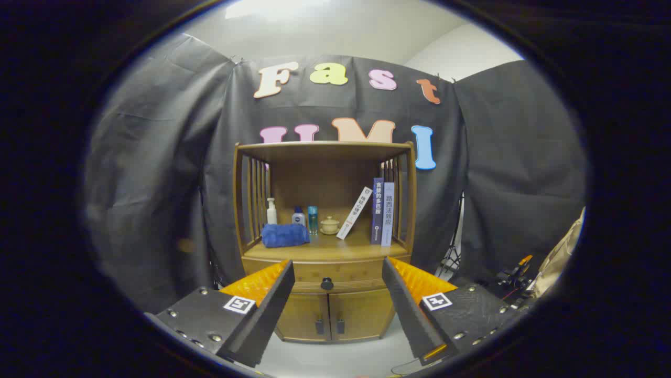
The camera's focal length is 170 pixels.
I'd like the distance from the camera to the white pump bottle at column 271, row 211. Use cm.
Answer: 70.5 cm
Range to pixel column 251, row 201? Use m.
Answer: 0.558 m
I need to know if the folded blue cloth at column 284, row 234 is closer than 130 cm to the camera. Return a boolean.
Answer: true
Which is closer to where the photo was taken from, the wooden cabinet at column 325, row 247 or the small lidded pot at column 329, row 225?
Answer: the wooden cabinet
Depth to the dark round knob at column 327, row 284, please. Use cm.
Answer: 44.0 cm
